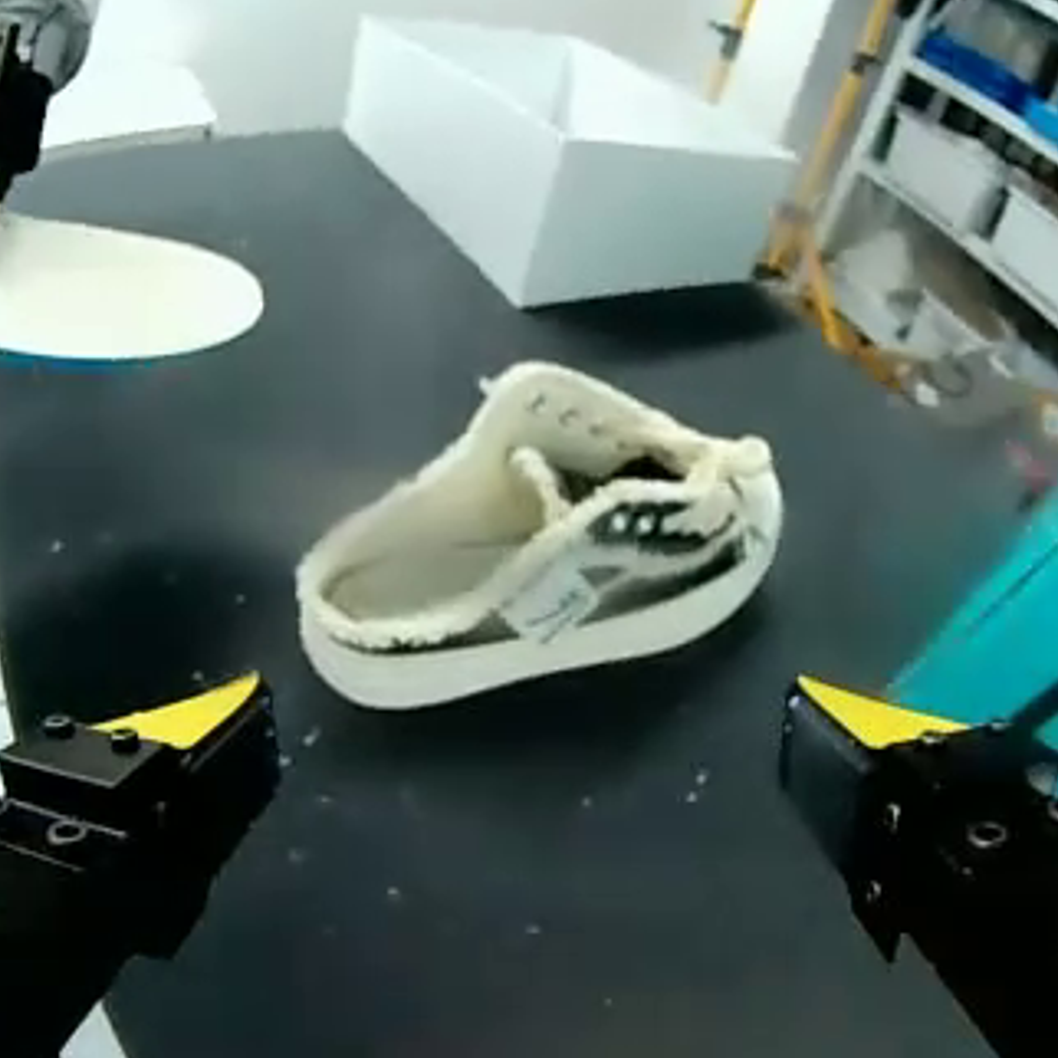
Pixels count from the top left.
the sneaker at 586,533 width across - 131 mm.
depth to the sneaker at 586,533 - 259 mm.
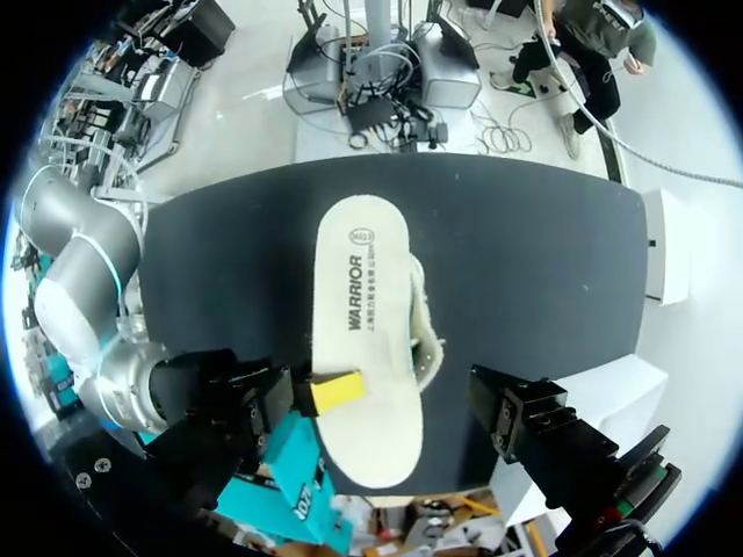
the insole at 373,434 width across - 68 mm.
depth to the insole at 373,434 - 171 mm.
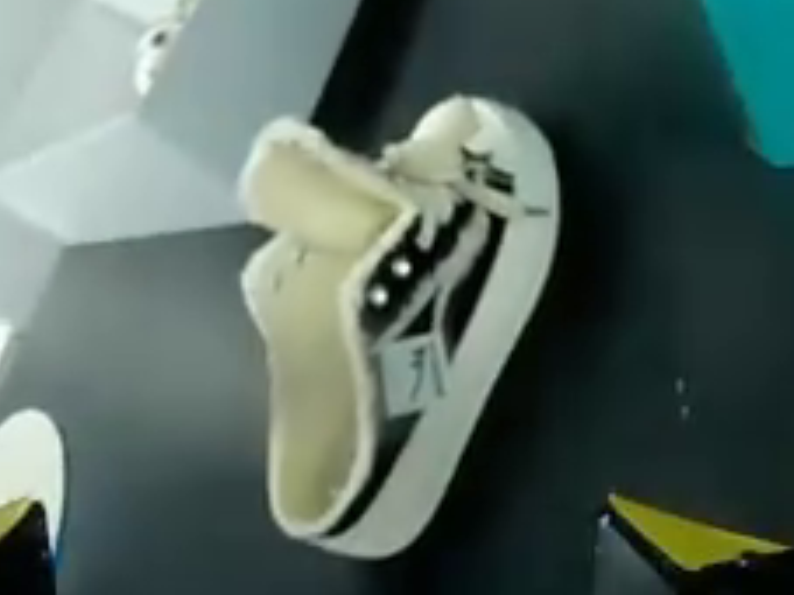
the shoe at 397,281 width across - 131 mm.
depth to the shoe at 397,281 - 334 mm.
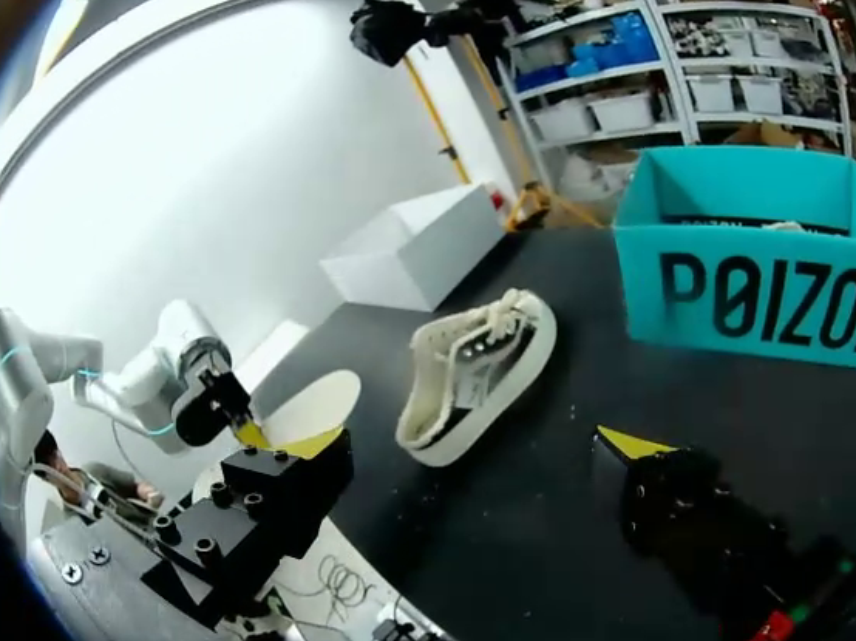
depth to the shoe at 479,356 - 354 mm.
